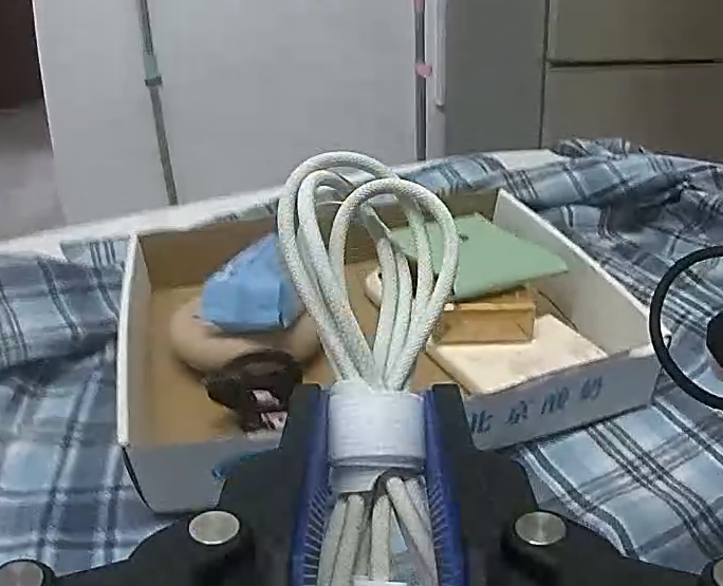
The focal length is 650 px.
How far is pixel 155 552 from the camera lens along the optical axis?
76 mm

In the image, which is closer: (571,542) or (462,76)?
(571,542)

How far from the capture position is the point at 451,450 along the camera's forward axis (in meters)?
0.10

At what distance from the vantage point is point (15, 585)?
0.221ft

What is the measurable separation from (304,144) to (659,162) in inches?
45.32

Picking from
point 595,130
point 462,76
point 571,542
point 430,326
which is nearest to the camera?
point 571,542

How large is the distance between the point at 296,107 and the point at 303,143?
91mm

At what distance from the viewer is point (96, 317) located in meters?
0.35

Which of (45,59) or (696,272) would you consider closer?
(696,272)

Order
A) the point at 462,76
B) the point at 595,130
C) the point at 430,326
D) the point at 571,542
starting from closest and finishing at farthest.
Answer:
the point at 571,542 → the point at 430,326 → the point at 595,130 → the point at 462,76

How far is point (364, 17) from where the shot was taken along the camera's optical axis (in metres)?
1.40

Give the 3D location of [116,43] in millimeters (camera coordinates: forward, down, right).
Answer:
(1256, -528, -532)

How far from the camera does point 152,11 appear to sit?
1246 millimetres

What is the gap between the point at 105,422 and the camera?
0.29 m

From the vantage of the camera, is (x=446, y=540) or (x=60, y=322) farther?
(x=60, y=322)

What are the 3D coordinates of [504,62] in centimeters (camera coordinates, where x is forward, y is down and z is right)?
(124.2, -46.6, 29.2)

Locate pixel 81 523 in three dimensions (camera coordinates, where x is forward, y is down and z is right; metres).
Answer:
(0.240, 0.097, -0.115)

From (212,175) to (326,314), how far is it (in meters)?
1.41

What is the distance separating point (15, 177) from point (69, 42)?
1.68 metres

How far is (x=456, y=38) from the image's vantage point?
1.43 meters

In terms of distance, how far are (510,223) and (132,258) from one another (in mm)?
233

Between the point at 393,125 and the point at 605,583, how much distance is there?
155.2 cm

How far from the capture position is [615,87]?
1.13 meters
